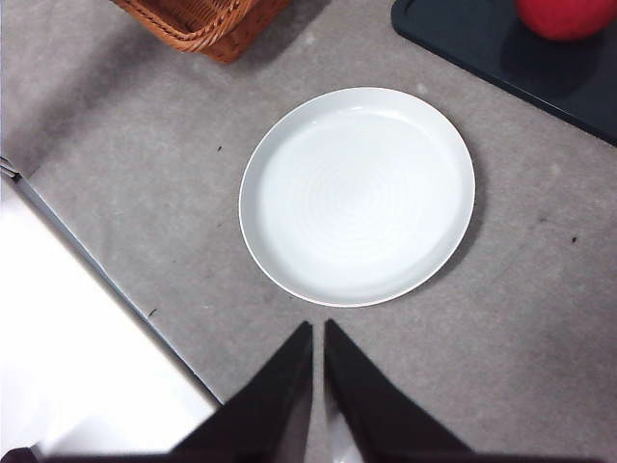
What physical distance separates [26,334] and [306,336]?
39.0 cm

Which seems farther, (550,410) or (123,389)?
(123,389)

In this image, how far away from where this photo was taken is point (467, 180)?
12.74 inches

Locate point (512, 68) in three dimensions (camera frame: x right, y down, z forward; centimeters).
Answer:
(15.9, -13.1, 35.4)

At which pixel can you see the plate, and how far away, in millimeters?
[357,193], 354 millimeters

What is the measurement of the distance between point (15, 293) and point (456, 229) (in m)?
0.40

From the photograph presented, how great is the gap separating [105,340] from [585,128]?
16.51 inches

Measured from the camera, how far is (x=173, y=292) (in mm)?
372

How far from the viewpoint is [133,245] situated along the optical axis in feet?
1.30

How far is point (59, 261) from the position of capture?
412 mm

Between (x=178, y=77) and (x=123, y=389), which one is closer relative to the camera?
(x=123, y=389)

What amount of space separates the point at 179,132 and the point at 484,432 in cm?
36.1

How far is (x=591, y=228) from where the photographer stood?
11.98 inches

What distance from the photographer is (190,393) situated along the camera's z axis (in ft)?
1.11

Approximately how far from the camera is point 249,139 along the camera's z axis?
40.3cm

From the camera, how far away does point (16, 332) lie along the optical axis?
15.66 inches

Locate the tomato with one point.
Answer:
[569,14]

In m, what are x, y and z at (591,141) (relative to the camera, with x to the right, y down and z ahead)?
(0.204, -0.066, 0.323)

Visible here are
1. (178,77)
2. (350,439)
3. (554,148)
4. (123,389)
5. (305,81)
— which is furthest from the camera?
(178,77)
